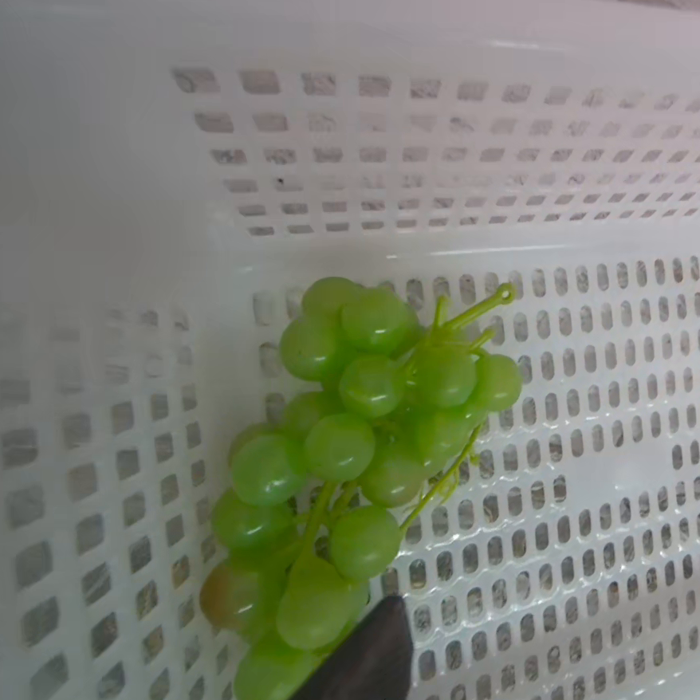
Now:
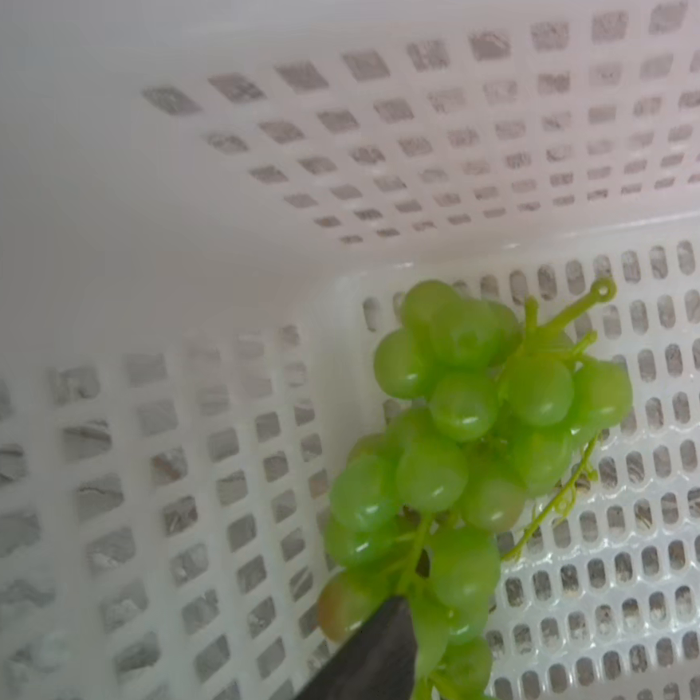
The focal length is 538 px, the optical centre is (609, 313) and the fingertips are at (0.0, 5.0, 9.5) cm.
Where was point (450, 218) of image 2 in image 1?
[341, 222]
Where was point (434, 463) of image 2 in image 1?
[344, 435]
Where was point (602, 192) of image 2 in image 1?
[473, 219]
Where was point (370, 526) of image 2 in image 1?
[276, 500]
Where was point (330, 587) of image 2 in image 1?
[216, 573]
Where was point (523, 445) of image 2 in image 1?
[426, 424]
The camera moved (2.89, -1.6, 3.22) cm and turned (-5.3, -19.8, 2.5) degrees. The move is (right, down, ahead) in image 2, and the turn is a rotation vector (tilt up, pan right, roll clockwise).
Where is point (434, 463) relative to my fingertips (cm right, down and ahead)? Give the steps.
Match in image 1: (344, 435)
Lens distortion: small
Corrected for the turn = (344, 435) rotated by (5.3, 19.8, -2.5) degrees = (555, 380)
Parallax in x = 555 - 434 = 121 px
Pixels from centre = 555 - 609 = -54 px
Depth = (focal length · move right - pixels from centre · move ahead) / parallax = (538 · 2.89 - (-54) · 3.22) / 121 = (1554.82 - (-173.88)) / 121 = 1728.7 / 121 = 14.3 cm
Right of the camera ≈ -4.6 cm
Down from the camera ≈ 3.7 cm
Offset = (right, down, depth) - fingertips = (-4.6, 3.7, 14.3) - (0.0, 5.0, 9.5) = (-4.6, -1.3, 4.8) cm
Is that point where the fingertips would close? no
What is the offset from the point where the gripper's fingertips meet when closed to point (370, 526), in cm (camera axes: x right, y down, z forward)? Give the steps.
Match in image 1: (276, 500)
Lens distortion: small
Corrected for the turn = (276, 500) rotated by (5.3, 19.8, -2.5) degrees = (506, 434)
Parallax in x = 506 - 370 = 136 px
Pixels from centre = 506 - 609 = -103 px
Depth = (focal length · move right - pixels from centre · move ahead) / parallax = (538 · 2.89 - (-103) · 3.22) / 136 = (1554.82 - (-331.66)) / 136 = 1886.48 / 136 = 13.9 cm
Right of the camera ≈ -6.1 cm
Down from the camera ≈ 5.1 cm
Offset = (right, down, depth) - fingertips = (-6.1, 5.1, 13.9) - (0.0, 5.0, 9.5) = (-6.1, 0.1, 4.4) cm
Is that point where the fingertips would close? no
